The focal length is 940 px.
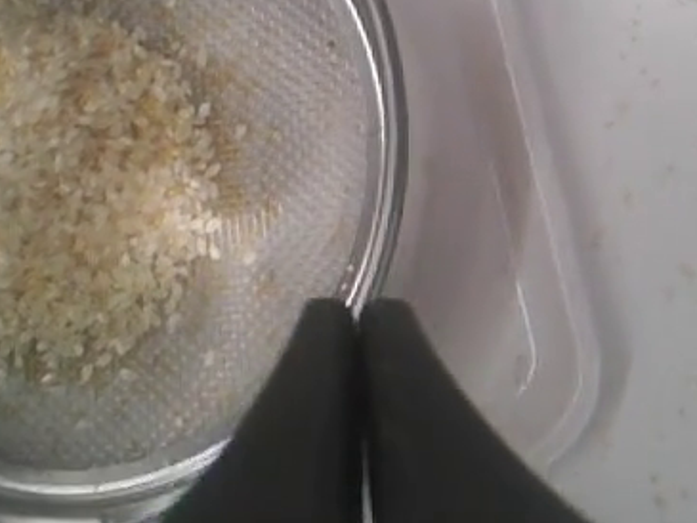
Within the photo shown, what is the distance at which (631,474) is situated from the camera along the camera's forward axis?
10.27 inches

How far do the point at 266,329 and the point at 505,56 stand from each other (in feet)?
0.337

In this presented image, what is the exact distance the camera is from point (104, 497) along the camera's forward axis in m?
0.274

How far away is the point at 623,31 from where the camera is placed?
26.7 cm

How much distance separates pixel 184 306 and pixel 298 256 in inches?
1.42

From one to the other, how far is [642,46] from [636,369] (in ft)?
0.298

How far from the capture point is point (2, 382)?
0.909 ft

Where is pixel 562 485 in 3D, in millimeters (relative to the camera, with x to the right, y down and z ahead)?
(58, 60, 263)

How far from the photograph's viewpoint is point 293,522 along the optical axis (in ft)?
0.260

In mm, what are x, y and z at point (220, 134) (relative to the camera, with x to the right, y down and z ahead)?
(-37, -37, 271)

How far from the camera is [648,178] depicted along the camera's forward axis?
0.868 feet

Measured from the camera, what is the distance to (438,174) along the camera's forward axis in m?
0.269

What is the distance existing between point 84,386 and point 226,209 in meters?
0.065

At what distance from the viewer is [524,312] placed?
0.863 ft

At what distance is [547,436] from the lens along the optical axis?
0.263 metres

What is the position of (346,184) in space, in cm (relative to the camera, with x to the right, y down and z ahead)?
(-0.1, -2.2, 26.9)

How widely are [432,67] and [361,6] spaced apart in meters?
0.047
